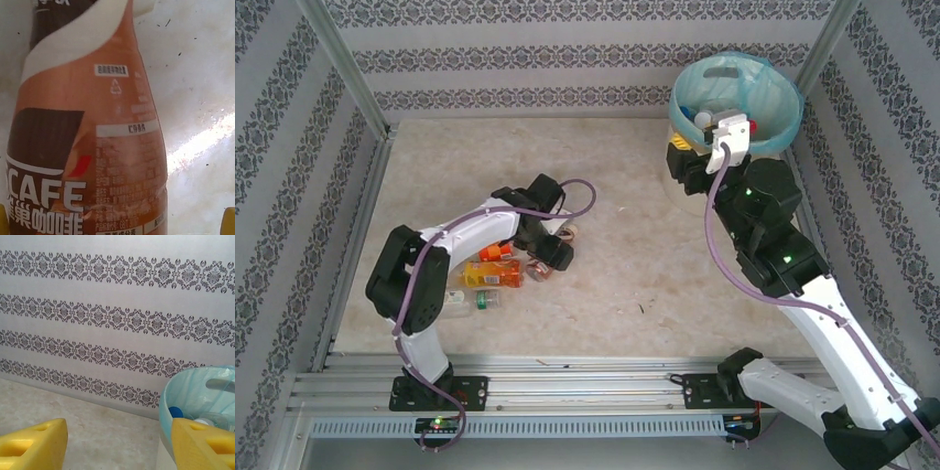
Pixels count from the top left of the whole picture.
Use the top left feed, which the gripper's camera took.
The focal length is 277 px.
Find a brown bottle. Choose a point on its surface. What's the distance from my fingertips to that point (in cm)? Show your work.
Where the fingertips would meet: at (114, 219), depth ≈ 9.4 cm
Brown bottle: at (86, 144), depth ≈ 7.7 cm
Forward = object depth - fingertip depth = 7.7 - 9.4 = -1.7 cm
Right of the fingertips ≈ -0.8 cm
Down from the fingertips ≈ -2.7 cm
Straight-line distance = √(forward² + right² + down²) = √((-1.7)² + (-0.8)² + (-2.7)²) = 3.3 cm
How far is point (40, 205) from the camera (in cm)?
7.8
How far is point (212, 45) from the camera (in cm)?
12.8
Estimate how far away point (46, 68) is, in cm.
8.2
